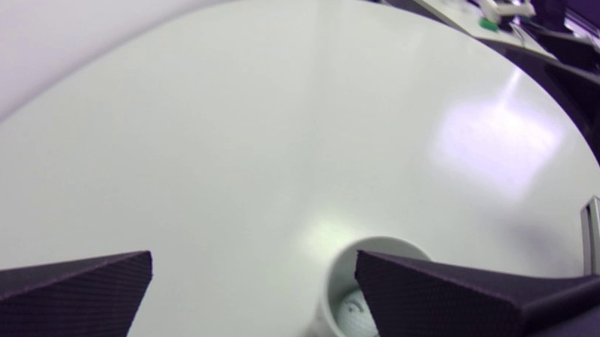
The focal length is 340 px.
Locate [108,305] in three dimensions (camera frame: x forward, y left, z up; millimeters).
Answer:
(71, 48, -35)

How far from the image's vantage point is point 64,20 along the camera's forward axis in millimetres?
421

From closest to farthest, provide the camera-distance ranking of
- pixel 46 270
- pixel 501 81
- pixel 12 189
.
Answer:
pixel 46 270 → pixel 12 189 → pixel 501 81

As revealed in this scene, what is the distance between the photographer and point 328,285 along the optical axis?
0.200 meters

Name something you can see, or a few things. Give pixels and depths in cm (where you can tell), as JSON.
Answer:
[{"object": "cup", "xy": [327, 329], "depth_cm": 18.5}, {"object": "golf ball", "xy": [356, 315]}]

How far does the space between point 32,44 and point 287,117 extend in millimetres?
429

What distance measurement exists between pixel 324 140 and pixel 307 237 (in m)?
0.143

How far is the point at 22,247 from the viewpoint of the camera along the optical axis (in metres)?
0.258

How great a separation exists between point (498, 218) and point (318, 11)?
1.973 feet

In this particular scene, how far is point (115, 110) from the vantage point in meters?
0.421

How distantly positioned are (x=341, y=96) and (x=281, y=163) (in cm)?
16.8

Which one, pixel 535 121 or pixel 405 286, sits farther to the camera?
pixel 535 121

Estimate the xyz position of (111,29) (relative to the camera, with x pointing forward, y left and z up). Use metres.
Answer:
(0.527, 0.349, 0.270)

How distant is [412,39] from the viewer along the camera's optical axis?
68.9 centimetres

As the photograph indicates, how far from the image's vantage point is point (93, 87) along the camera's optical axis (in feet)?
1.503

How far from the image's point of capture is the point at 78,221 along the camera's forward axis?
0.293m

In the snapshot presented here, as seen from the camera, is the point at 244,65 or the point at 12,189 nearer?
the point at 12,189

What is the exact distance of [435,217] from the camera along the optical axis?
353 millimetres
